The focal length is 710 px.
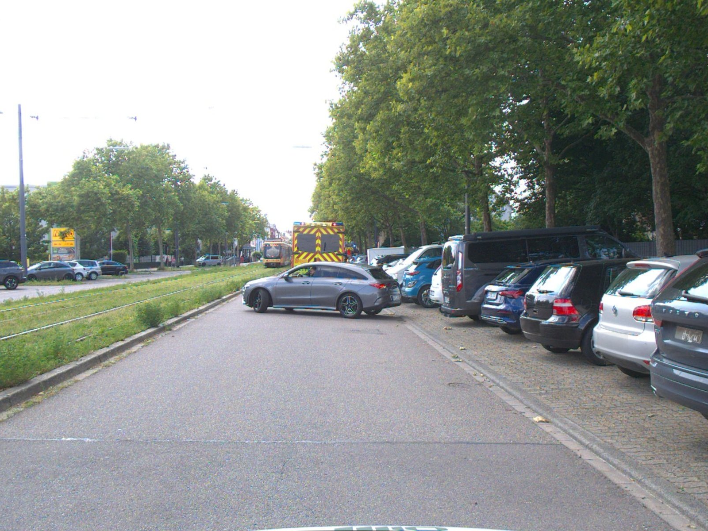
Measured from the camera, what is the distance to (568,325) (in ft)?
32.9

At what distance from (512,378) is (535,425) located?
2480mm

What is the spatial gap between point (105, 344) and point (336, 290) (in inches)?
343

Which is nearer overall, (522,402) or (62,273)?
(522,402)

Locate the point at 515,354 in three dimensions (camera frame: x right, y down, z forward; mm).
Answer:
(2594, 1353, 11466)

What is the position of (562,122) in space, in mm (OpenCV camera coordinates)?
(8250, -5386, 28217)

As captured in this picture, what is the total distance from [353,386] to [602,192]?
70.6 ft

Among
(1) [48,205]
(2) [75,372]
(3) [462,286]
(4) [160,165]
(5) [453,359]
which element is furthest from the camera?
(4) [160,165]

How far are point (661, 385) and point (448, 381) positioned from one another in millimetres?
3514

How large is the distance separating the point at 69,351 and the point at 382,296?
10.3 m

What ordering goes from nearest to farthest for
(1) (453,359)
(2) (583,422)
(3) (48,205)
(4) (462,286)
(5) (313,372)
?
(2) (583,422), (5) (313,372), (1) (453,359), (4) (462,286), (3) (48,205)

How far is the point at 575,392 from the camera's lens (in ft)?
27.3

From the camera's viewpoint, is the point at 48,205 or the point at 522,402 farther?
the point at 48,205

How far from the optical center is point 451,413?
7342 millimetres

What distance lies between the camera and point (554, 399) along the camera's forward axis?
7945 mm

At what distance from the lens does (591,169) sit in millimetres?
32769

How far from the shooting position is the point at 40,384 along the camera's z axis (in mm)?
7997

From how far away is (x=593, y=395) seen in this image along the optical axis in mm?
8066

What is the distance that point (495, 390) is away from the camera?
28.9ft

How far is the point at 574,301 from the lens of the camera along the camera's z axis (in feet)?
33.1

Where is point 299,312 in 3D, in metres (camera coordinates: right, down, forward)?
(-1.58, 1.28, 20.63)

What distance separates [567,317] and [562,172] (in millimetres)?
25345
